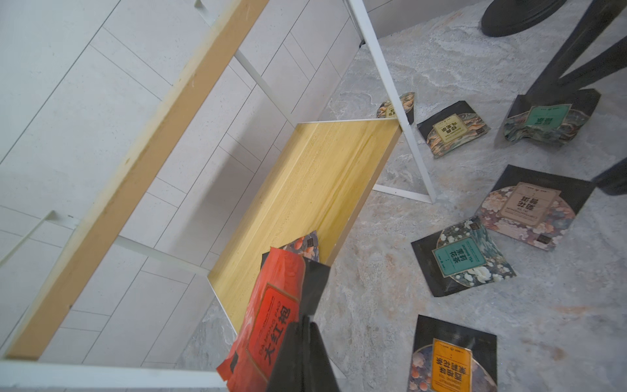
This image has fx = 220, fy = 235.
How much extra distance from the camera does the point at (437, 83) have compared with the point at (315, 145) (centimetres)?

12.3 cm.

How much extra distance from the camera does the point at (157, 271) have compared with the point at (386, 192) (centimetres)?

16.1 cm.

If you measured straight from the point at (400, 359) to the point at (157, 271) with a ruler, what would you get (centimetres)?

57.0 cm.

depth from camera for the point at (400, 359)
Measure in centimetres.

27.9 cm.

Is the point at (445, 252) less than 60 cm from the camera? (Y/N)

Y.

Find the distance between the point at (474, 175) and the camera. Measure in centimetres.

31.8 cm.

